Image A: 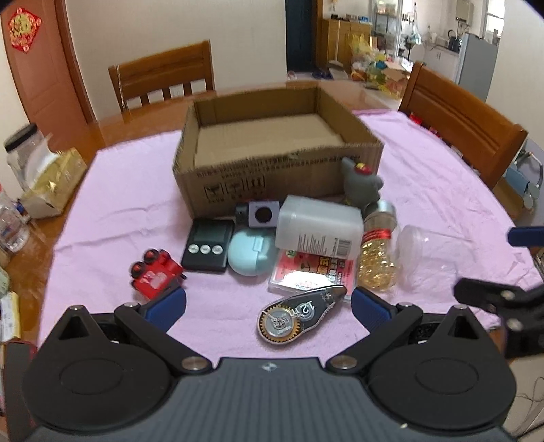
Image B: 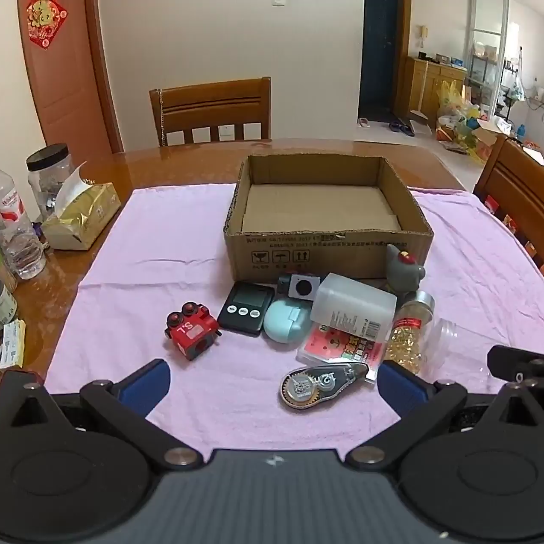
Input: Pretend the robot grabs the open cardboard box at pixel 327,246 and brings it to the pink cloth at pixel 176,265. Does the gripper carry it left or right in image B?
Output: left
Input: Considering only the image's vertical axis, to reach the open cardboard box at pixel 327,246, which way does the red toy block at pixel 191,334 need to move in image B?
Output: up
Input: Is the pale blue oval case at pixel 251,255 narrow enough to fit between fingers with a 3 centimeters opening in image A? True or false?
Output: False
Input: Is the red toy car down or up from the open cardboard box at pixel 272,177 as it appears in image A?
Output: down
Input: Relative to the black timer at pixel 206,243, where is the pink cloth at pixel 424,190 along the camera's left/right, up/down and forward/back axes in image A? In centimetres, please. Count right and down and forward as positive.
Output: 31.1, -7.5, 5.8
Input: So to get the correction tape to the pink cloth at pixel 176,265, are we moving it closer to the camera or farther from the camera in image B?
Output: farther
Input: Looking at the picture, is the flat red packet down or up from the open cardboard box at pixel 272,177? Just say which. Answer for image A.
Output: down
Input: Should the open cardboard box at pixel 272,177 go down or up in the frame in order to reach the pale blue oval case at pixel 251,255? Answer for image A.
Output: down
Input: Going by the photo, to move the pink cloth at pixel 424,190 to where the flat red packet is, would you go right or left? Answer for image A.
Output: left
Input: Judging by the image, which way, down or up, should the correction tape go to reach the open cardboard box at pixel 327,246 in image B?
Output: up
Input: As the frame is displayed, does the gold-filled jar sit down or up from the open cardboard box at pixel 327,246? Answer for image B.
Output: down
